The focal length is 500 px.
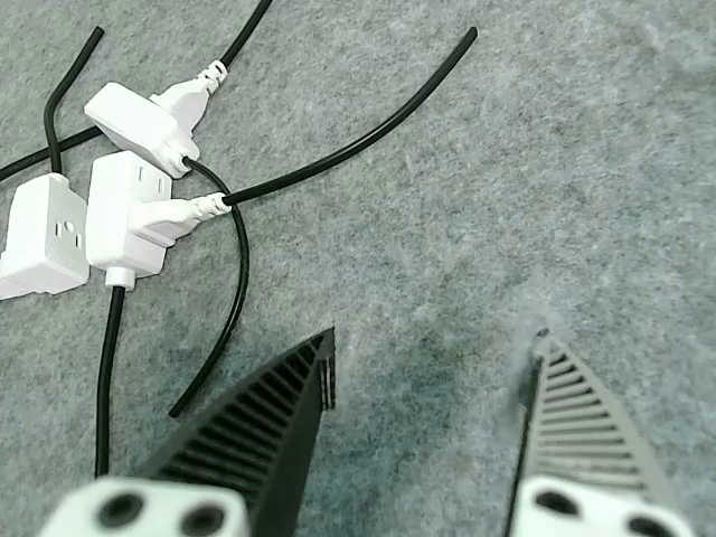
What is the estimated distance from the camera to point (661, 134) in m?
0.164

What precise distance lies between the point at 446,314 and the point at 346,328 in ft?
0.116

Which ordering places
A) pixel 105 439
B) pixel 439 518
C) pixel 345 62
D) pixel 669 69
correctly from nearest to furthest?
pixel 439 518 → pixel 669 69 → pixel 105 439 → pixel 345 62

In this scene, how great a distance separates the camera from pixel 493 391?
0.498ft

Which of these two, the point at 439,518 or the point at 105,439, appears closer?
the point at 439,518

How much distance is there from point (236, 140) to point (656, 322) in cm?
18.1

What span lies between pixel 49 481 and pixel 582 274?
0.208 metres

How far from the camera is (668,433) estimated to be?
13.3 cm

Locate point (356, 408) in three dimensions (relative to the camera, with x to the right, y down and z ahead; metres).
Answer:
(-0.001, 0.045, 0.164)

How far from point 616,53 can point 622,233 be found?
0.235ft

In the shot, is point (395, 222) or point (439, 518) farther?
point (395, 222)

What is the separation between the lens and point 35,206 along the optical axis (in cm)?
22.2

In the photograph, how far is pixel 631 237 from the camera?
15.5cm

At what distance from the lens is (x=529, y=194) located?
0.563 ft

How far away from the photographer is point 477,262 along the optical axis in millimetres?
169

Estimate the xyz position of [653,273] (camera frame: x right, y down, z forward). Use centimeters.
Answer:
(8.7, 0.1, 14.9)

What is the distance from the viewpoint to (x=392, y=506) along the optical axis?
14.9 cm

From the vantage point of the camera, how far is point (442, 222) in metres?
0.179

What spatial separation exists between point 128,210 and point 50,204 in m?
0.049

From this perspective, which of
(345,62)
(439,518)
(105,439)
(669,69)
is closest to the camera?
(439,518)

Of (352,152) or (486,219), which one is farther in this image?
(352,152)

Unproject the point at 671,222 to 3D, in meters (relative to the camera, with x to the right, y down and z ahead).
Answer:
(0.094, -0.014, 0.153)

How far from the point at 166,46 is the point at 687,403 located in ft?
0.947
